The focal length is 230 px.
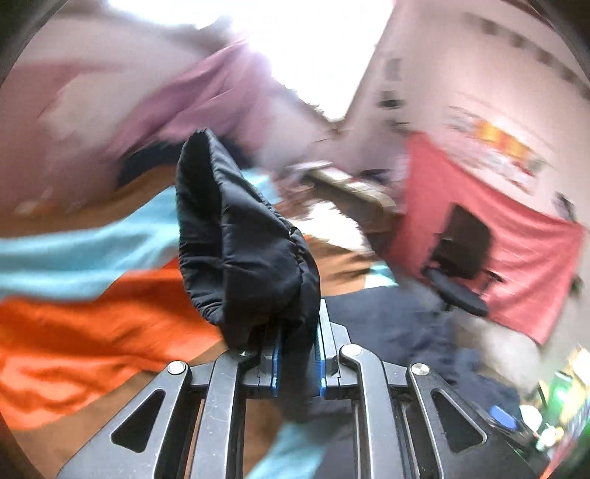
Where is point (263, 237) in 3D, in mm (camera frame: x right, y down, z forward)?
(-13, -4, 92)

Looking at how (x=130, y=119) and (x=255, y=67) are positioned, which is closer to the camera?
(x=130, y=119)

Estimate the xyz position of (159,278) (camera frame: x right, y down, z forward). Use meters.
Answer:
(-0.168, 0.039, 0.243)

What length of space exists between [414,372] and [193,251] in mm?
126

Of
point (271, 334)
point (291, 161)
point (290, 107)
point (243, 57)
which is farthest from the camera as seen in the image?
point (291, 161)

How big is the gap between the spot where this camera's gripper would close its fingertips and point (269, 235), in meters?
0.055

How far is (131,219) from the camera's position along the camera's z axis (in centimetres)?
28.3

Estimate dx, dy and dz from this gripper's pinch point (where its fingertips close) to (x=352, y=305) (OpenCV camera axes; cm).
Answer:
(10.3, 7.1, 25.6)

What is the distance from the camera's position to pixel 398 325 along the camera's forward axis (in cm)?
36.2

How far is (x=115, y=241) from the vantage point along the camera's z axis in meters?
0.235

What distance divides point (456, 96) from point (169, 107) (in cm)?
217.2

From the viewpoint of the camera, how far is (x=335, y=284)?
18.08 inches

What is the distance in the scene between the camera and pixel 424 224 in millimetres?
1558

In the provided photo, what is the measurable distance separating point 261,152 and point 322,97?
0.564 meters

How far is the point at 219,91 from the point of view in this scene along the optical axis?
50.2 centimetres

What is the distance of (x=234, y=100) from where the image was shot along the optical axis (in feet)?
1.708

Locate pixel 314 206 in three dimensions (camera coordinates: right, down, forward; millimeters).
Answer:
(70, -143, 806)

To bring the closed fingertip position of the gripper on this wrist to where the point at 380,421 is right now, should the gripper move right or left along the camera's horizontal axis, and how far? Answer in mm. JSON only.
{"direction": "right", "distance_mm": 23}

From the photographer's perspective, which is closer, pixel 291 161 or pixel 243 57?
pixel 243 57

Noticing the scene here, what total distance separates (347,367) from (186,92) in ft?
2.222

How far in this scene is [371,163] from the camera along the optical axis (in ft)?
5.236

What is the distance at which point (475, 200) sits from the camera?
4.297 ft

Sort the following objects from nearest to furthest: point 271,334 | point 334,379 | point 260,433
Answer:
point 334,379 → point 271,334 → point 260,433

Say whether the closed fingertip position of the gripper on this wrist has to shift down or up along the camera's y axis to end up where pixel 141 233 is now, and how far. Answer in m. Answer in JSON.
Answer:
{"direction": "up", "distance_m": 0.054}

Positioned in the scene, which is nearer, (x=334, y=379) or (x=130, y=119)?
(x=334, y=379)

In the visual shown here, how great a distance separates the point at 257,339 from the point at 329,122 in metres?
1.076

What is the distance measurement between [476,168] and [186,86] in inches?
78.09
